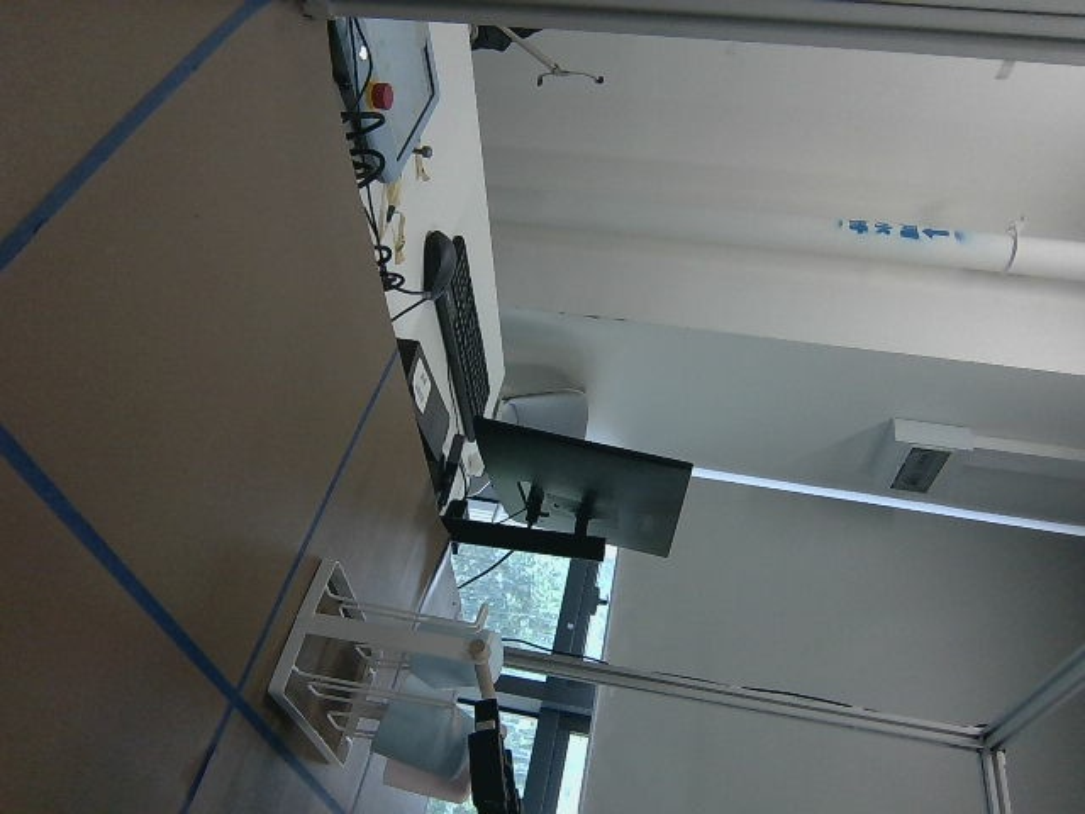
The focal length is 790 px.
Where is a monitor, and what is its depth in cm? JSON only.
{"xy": [578, 487], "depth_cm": 122.9}
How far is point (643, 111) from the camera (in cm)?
266.7
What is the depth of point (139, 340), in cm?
45.2
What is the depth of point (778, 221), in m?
2.50
